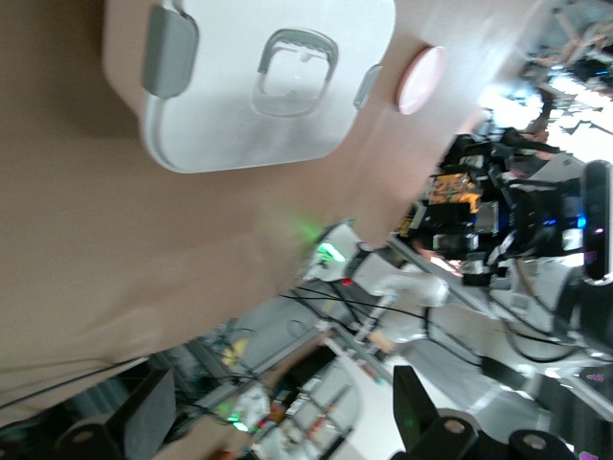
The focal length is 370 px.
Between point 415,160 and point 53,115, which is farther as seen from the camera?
point 415,160

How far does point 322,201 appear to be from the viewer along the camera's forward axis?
1.009 meters

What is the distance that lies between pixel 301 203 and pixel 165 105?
24.62 inches

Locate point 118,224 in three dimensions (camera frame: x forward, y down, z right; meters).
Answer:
(0.552, -0.014, -0.286)

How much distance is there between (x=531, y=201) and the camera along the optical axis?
1.322 ft

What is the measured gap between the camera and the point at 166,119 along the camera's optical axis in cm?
31.8

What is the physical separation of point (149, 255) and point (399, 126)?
2.523ft

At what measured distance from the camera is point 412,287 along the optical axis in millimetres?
1056

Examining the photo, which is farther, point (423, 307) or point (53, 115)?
point (423, 307)

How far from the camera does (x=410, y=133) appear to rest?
3.787 ft

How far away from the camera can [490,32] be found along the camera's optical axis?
1.123 meters

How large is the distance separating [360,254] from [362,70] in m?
0.694

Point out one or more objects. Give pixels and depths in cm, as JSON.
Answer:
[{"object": "box", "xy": [259, 86], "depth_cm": 36.8}]

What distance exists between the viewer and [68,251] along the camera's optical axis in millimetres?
516

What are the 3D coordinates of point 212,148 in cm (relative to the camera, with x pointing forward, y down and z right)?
(37.6, -8.7, -9.9)

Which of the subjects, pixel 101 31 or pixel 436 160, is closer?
pixel 101 31

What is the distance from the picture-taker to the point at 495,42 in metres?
1.207

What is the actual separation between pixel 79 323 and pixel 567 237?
0.714 meters
